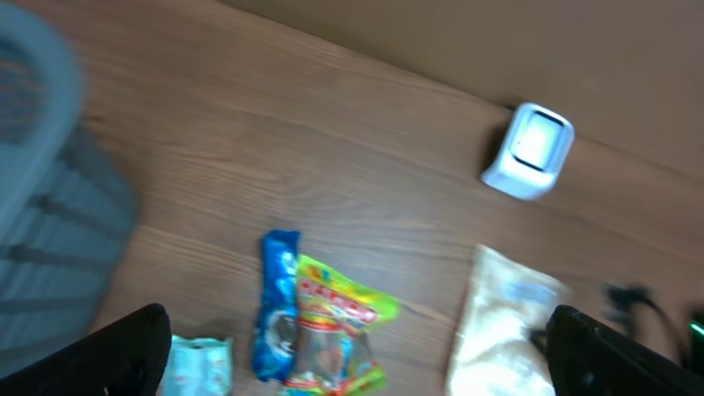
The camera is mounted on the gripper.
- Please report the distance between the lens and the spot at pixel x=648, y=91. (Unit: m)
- It's about 0.533 m away.
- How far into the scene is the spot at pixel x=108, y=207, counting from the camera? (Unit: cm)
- 35.5 cm.
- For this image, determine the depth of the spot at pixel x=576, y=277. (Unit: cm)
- Roughly 57.9 cm.
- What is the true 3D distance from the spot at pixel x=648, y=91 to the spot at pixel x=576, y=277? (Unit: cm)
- About 30.5 cm.
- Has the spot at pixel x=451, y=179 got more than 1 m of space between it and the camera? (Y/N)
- N
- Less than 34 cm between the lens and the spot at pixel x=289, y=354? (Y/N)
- N
